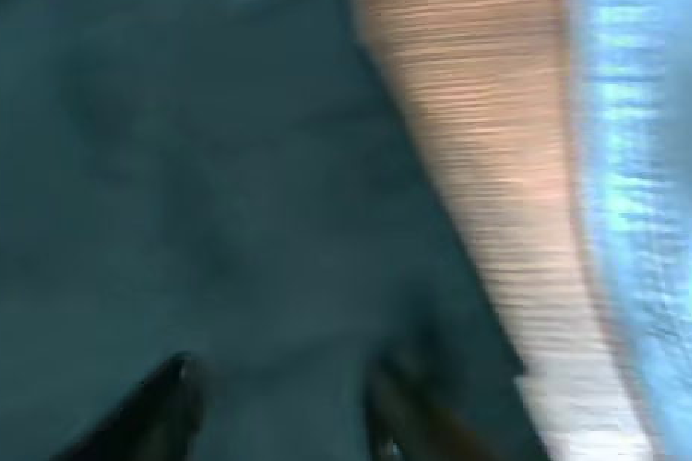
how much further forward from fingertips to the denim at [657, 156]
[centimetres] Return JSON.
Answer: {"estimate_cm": 6.9}
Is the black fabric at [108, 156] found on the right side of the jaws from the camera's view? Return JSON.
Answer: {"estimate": false}
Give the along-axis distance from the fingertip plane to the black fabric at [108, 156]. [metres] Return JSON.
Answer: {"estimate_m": 0.094}
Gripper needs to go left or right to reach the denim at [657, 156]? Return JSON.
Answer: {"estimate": "right"}
